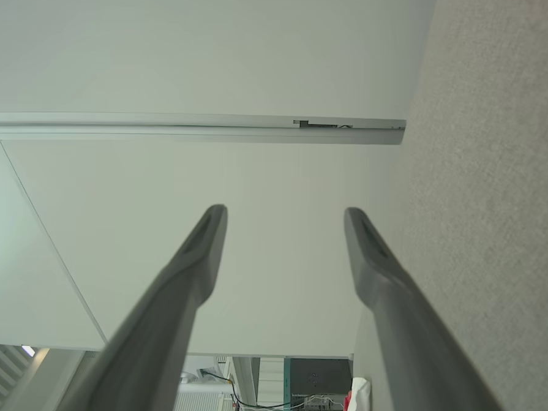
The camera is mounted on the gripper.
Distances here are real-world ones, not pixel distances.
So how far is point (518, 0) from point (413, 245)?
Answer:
231 mm.
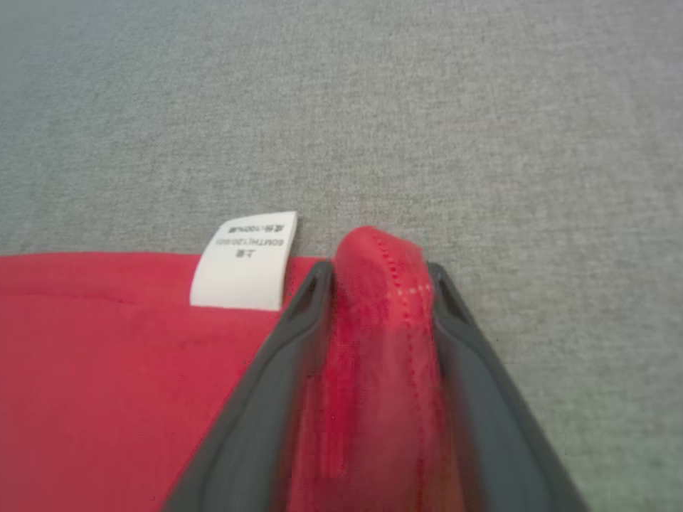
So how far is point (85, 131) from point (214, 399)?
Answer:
132 mm.
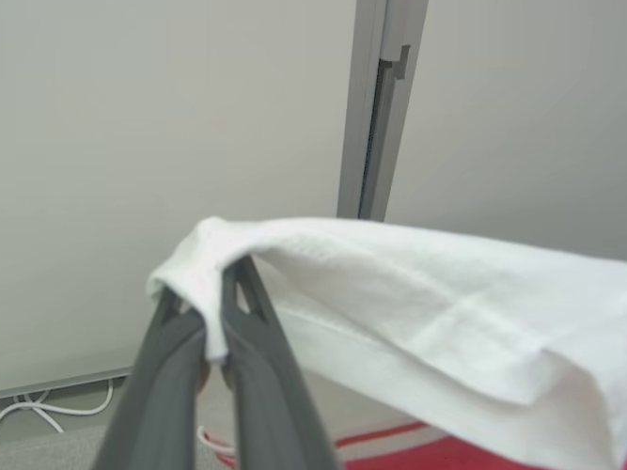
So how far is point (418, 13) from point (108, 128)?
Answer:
320 mm.
